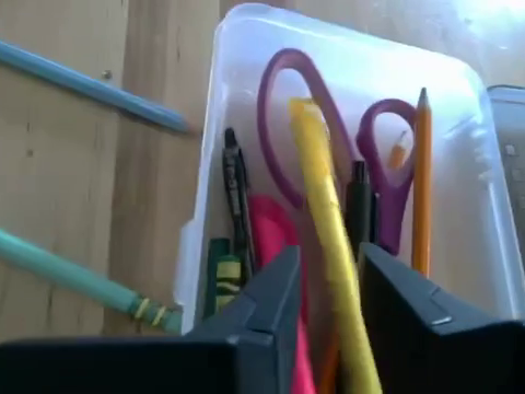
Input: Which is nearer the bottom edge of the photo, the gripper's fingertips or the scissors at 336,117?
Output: The gripper's fingertips
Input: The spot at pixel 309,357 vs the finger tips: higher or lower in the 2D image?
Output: Lower
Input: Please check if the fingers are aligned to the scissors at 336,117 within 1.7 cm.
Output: Nope
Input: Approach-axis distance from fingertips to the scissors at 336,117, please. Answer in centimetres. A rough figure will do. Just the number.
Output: 7
